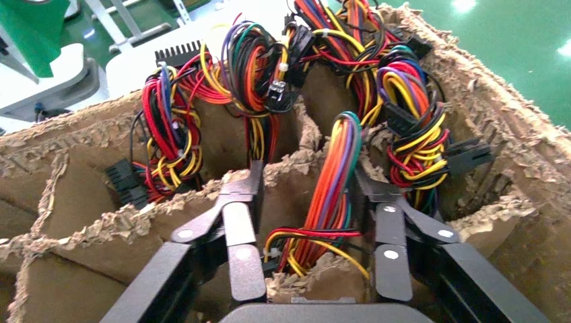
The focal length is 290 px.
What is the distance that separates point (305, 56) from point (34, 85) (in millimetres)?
1952

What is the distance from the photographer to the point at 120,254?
195 mm

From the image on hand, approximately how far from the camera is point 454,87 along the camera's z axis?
18.7 centimetres

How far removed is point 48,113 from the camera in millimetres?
1623

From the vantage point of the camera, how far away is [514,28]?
154.0 centimetres

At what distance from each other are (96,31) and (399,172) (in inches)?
126.13

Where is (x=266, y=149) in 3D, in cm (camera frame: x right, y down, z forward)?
(-1.8, -1.3, 24.4)

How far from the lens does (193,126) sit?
0.230 m

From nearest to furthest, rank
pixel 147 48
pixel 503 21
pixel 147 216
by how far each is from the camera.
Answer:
pixel 147 216 → pixel 147 48 → pixel 503 21

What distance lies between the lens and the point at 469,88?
17.4cm

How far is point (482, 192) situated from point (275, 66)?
0.508 ft

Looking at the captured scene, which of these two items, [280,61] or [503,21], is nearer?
[280,61]

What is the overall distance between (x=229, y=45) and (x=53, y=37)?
1.525 metres

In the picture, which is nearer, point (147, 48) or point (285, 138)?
point (285, 138)

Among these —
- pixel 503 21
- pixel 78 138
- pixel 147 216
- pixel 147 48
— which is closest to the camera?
pixel 147 216

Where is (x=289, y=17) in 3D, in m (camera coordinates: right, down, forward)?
(0.002, -0.109, 0.215)

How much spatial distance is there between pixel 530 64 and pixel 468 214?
1658 millimetres

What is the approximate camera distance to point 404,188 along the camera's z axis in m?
0.176

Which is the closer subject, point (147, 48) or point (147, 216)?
point (147, 216)

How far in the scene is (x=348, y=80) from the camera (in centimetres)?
22.8

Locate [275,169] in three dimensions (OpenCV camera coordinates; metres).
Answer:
(-0.008, 0.003, 0.194)

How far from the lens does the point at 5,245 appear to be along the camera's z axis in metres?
0.184

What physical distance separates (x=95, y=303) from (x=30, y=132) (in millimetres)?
141
